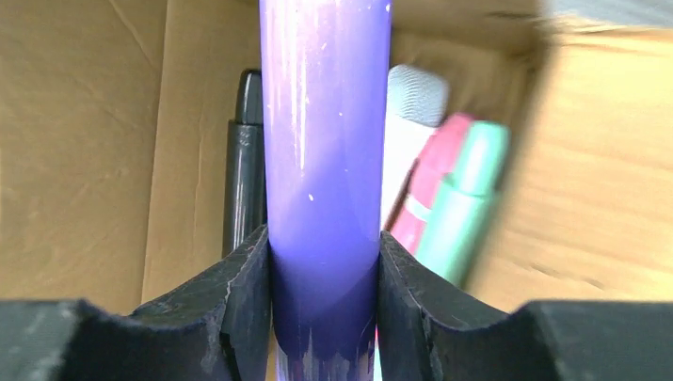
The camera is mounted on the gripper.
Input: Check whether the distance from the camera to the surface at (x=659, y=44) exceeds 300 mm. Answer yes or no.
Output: no
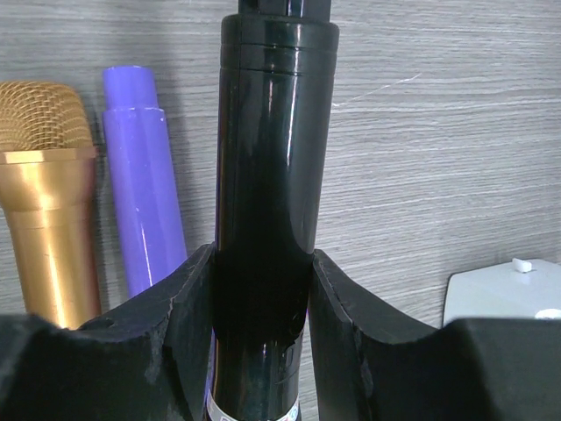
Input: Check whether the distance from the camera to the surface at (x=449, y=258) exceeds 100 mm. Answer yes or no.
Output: yes
